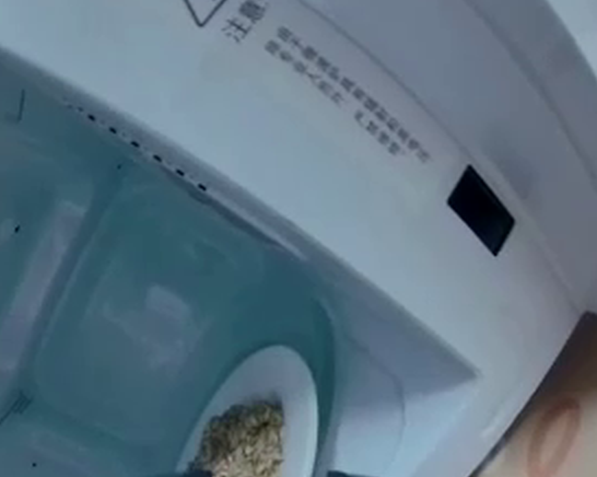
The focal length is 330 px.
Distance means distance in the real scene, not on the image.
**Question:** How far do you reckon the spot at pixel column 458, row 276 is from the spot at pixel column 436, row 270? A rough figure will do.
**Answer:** 7 mm

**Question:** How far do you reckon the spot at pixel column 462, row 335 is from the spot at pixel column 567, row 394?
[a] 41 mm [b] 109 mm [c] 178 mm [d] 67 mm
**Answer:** [d]

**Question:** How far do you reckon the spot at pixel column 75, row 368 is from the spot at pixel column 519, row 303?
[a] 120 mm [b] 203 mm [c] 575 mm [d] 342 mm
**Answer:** [d]

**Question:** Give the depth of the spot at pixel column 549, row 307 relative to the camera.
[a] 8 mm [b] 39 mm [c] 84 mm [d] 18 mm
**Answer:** [c]

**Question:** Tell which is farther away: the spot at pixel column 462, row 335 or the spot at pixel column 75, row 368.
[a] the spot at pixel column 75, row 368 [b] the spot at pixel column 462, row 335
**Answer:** [a]

